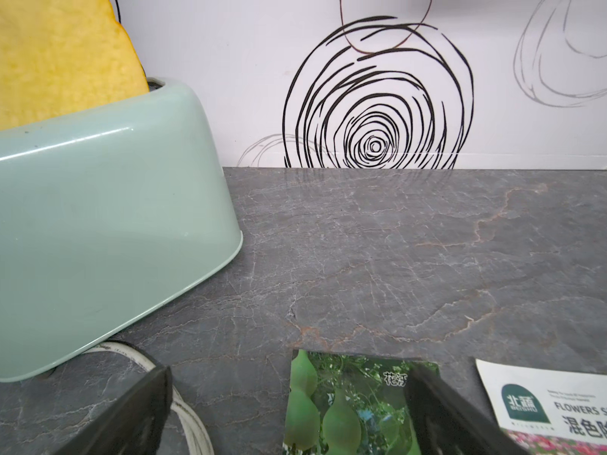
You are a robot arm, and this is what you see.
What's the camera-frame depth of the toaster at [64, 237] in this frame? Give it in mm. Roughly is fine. It's roughly 155 mm from the lens.
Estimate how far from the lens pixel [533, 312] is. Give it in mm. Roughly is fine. 249 mm, roughly.
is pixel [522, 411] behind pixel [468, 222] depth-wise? No
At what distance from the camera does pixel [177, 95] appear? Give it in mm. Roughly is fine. Its depth is about 182 mm.
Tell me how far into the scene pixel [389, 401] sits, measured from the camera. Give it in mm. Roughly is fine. 189 mm.
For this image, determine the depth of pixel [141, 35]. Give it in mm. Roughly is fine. Close to 376 mm.
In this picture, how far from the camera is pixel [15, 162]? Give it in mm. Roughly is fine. Somewhere near 130 mm.
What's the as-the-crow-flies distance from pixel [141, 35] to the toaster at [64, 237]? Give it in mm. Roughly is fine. 369 mm or so.
